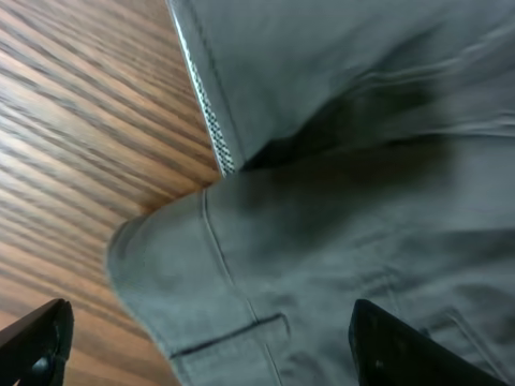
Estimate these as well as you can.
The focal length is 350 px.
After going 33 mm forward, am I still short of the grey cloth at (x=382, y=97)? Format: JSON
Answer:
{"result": true}
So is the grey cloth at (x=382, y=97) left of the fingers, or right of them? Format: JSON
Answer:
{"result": "right"}
